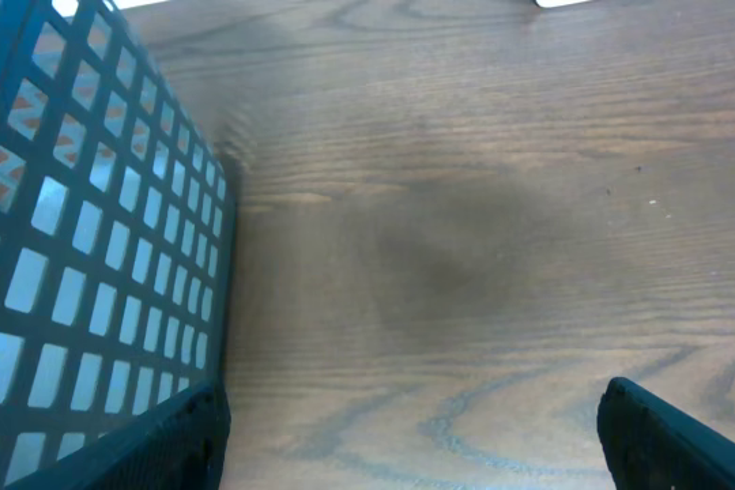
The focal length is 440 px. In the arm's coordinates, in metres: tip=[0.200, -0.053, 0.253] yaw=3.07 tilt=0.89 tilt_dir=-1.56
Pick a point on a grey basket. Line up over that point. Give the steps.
Grey basket: at (105, 199)
Going straight down, the gripper lands at: (446, 434)
Error right in the image ≈ -0.176 m
Error up in the image ≈ 0.111 m
Image right, in the arm's axes = (cos(yaw), sin(yaw)) = (cos(3.07), sin(3.07)) = (-0.997, 0.072)
Image up, in the arm's axes = (-sin(yaw), cos(yaw)) = (-0.072, -0.997)
Move = error right × image right + error up × image up = -0.176 × (-0.997, 0.072) + 0.111 × (-0.072, -0.997) = (0.167, -0.123) m
Target = tip + move = (0.200, -0.053) + (0.167, -0.123) = (0.367, -0.176) m
Distance to move = √(0.167² + (-0.123)²) = 0.207 m
Lined up already (within 0.02 m)? 0.207 ≥ 0.02, so no
